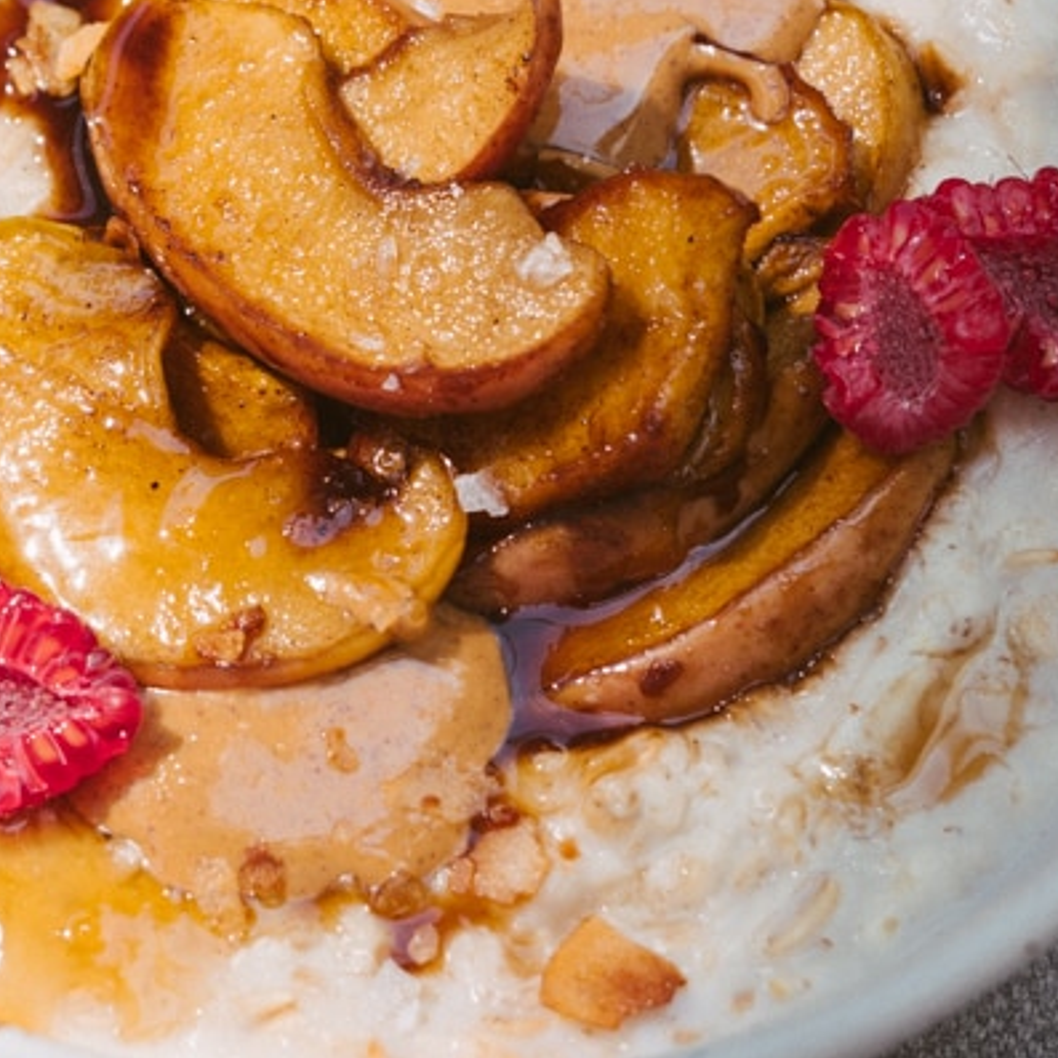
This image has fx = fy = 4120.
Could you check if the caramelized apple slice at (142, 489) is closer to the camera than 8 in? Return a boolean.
false
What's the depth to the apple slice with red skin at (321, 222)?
about 13.2 in
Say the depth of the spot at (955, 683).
about 13.1 in
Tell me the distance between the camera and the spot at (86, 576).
about 13.1 in
